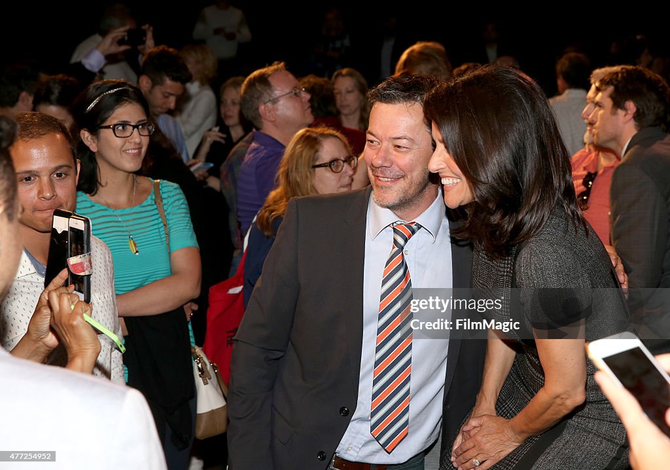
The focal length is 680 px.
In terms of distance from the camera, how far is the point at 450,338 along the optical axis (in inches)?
91.1

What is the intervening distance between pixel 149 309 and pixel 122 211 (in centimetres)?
43

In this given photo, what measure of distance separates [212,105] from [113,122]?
436 cm

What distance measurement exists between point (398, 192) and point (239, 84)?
4.54 metres

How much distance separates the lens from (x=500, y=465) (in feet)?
6.88

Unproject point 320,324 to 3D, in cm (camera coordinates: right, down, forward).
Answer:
(-5, 30, 224)

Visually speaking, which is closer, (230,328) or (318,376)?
(318,376)

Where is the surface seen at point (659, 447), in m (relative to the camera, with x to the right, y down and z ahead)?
(0.53, 0.34, 1.10)

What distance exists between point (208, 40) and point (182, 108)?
3.07 m

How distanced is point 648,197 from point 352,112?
3476 millimetres

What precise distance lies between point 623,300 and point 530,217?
0.41 metres

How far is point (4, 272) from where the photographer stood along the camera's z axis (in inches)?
44.1

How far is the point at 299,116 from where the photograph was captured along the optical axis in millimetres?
4688

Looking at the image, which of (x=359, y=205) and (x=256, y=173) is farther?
(x=256, y=173)

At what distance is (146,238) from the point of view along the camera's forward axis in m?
2.84

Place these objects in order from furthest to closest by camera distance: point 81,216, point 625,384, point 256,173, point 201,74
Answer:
point 201,74, point 256,173, point 81,216, point 625,384

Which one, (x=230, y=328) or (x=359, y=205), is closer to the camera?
(x=359, y=205)

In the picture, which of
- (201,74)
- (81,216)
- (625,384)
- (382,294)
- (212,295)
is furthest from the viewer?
(201,74)

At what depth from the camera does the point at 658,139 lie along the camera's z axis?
3814 millimetres

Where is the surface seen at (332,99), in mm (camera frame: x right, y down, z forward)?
(-19, -1127, 5652)

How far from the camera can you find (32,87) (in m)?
4.82

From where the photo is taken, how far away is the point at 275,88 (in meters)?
4.66

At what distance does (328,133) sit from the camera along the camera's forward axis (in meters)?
3.57
